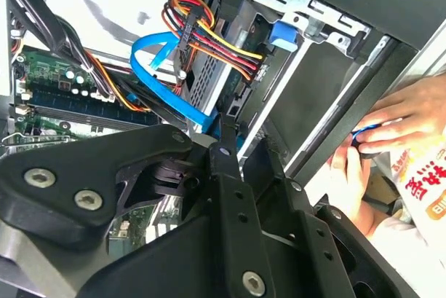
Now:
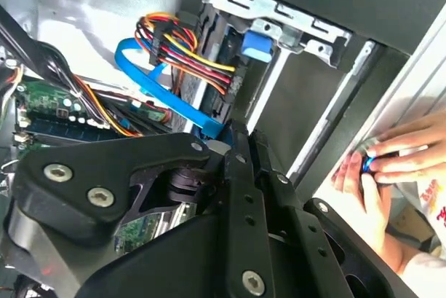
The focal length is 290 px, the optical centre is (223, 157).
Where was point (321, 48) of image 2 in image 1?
[340, 39]
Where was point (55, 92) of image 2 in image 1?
[57, 64]
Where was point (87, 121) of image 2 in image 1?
[91, 94]
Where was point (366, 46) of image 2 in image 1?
[381, 40]
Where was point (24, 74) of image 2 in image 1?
[25, 44]
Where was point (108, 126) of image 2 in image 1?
[113, 100]
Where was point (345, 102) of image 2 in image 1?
[357, 90]
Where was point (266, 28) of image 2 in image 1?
[295, 20]
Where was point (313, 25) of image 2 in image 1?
[340, 20]
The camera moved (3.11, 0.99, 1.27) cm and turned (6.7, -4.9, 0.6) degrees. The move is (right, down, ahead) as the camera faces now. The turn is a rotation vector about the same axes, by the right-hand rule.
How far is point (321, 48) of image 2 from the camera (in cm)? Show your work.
In image 1: (340, 39)
Lens distortion: small
Without the rotation = (340, 39) rotated by (-6.7, 4.9, -0.6) degrees = (363, 72)
Parallax in x = 363 − 321 = 42 px
Pixels from centre = 363 − 223 = 140 px
Depth = (focal length × move right − pixels from centre × move ahead) ÷ parallax = (290 × 3.11 − 140 × 1.27) ÷ 42 = (901.9 − 177.8) ÷ 42 = 724.1 ÷ 42 = 17.2 cm
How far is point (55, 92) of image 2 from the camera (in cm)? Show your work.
In image 1: (57, 64)
Lens distortion: small
Without the rotation = (57, 64) rotated by (-6.7, 4.9, -0.6) degrees = (92, 105)
Parallax in x = 92 − 55 = 37 px
Pixels from centre = 92 − 223 = -131 px
Depth = (focal length × move right − pixels from centre × move ahead) ÷ parallax = (290 × 3.11 − (-131) × 1.27) ÷ 37 = (901.9 − (-166.37)) ÷ 37 = 1068.27 ÷ 37 = 28.9 cm
